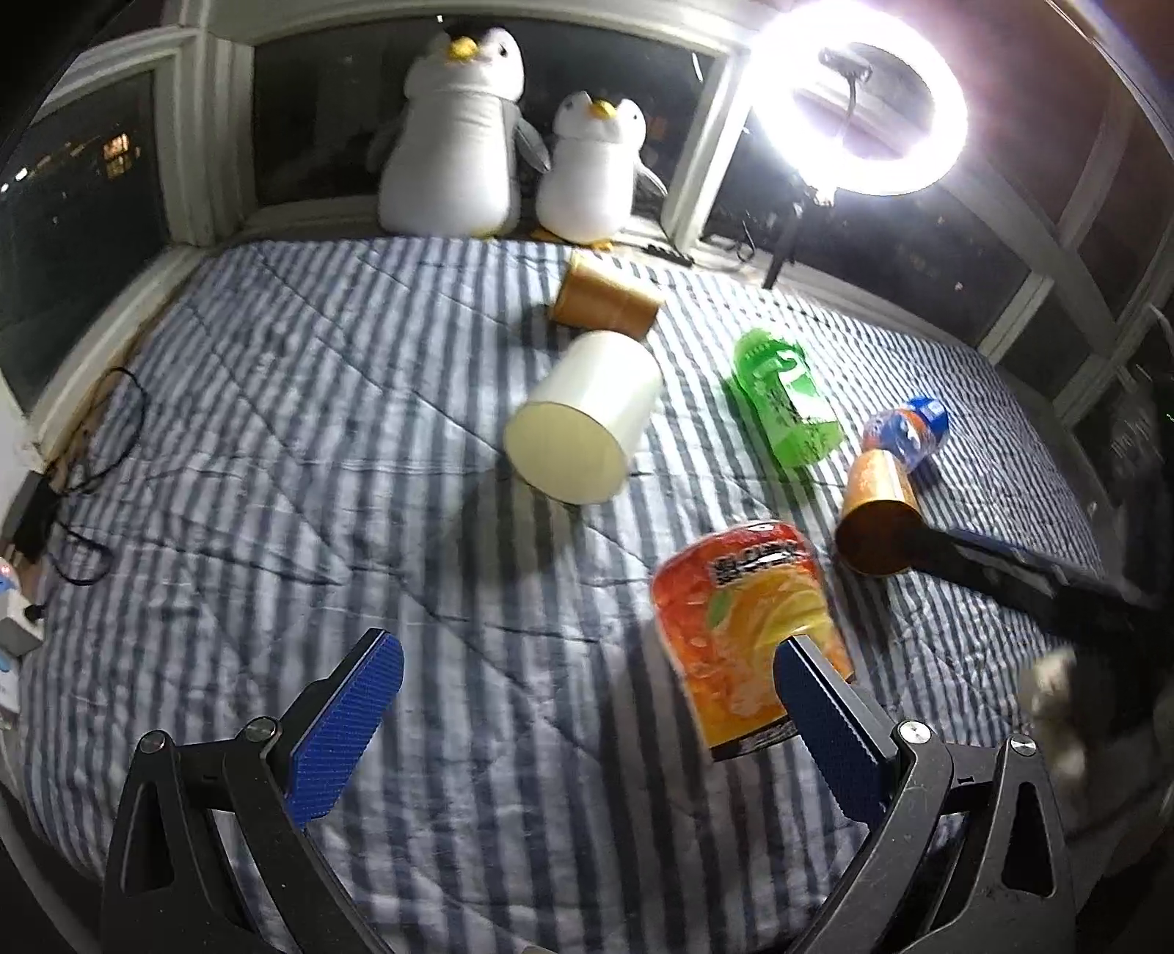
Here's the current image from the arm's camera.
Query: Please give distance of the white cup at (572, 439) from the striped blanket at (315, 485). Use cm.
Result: 16.1 cm
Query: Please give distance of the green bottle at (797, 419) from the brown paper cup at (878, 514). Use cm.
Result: 9.3 cm
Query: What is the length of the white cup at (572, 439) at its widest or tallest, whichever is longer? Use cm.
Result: 11.4 cm
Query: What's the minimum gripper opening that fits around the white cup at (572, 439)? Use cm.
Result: 6.4 cm
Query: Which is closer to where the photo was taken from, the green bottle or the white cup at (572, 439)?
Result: the white cup
